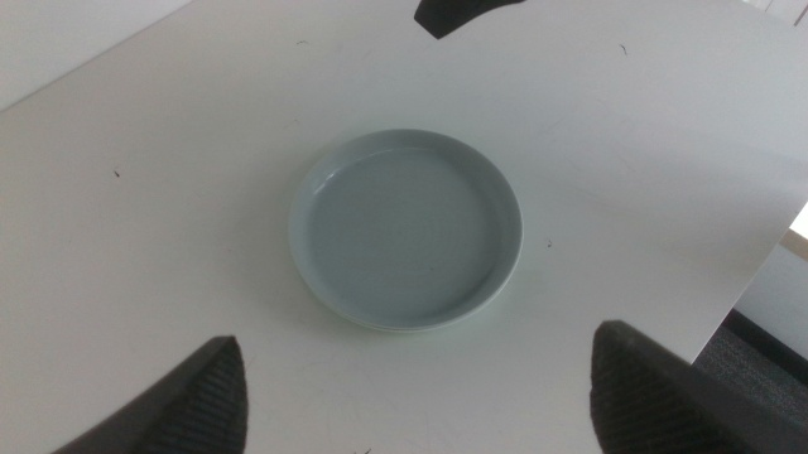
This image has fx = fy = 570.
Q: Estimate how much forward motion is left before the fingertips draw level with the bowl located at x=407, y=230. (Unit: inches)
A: 13.9in
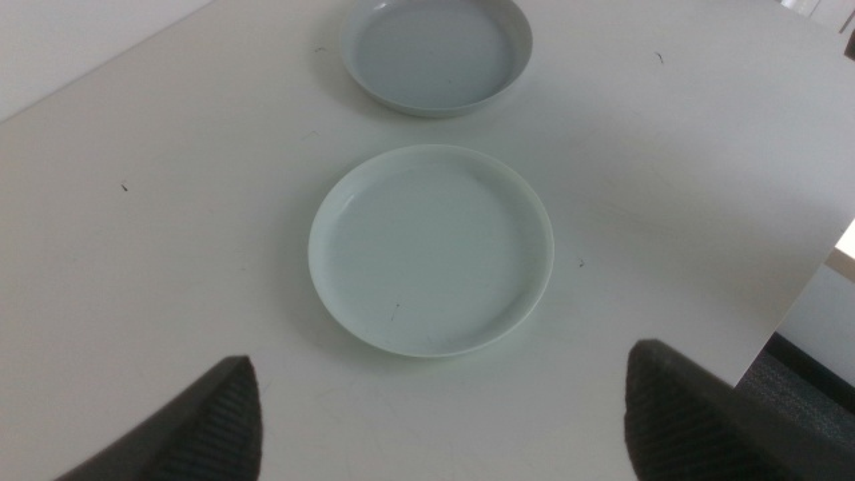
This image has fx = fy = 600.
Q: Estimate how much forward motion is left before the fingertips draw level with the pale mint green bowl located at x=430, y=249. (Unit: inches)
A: 13.9in
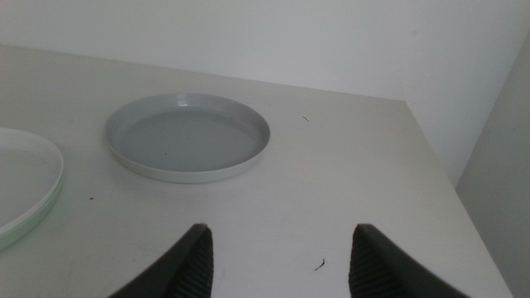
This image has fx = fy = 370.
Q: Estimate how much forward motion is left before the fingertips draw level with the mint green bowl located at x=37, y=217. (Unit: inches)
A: 6.7in
